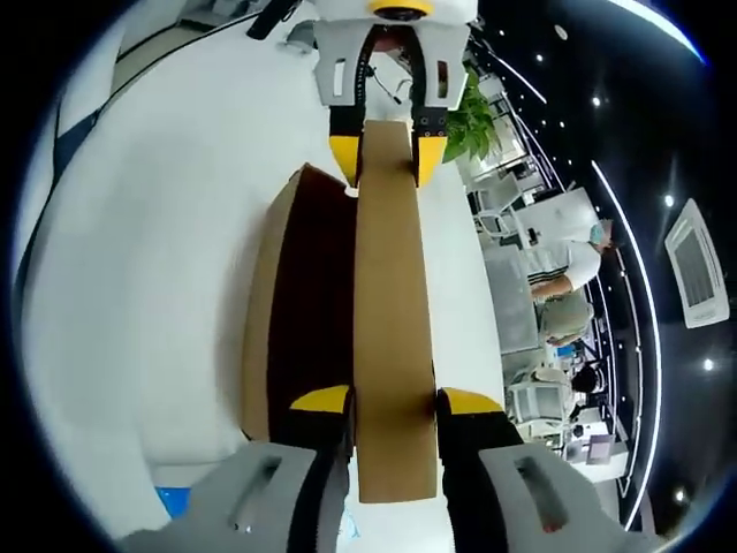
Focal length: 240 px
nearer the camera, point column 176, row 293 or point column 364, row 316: Point column 364, row 316.
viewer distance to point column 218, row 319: 8.5in.
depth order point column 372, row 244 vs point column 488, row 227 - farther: Point column 488, row 227.
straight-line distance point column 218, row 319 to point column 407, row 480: 9.2in.
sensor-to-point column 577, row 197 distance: 138.1in.
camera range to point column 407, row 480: 3.4in.
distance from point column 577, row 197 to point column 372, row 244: 213.3in.
